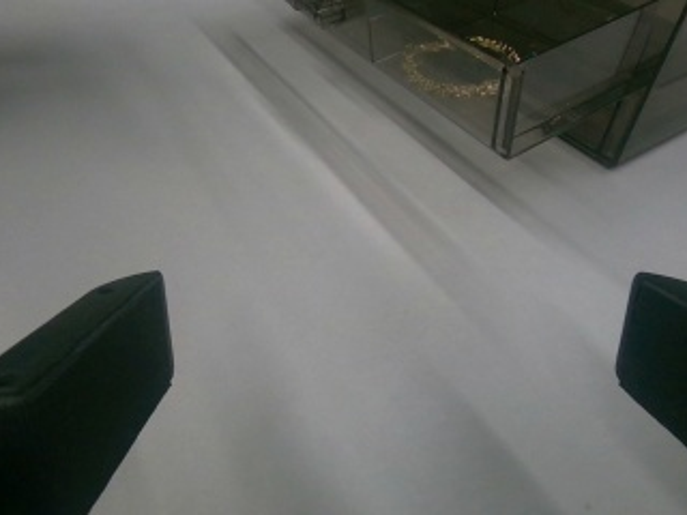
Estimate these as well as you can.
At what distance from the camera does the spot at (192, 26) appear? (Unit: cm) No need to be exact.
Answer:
Close to 31 cm.
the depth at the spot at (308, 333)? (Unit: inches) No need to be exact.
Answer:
6 in or so.
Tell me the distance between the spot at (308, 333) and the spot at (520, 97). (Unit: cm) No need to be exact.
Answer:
They're about 9 cm apart.
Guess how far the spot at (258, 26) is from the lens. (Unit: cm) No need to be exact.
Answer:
I'd estimate 30 cm.
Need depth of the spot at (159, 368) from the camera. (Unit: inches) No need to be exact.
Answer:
It's roughly 3 in from the lens.
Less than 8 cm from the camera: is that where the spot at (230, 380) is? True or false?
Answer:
false
